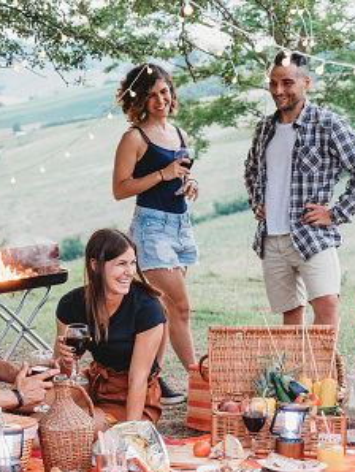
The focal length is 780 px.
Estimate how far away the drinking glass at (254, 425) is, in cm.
285.4
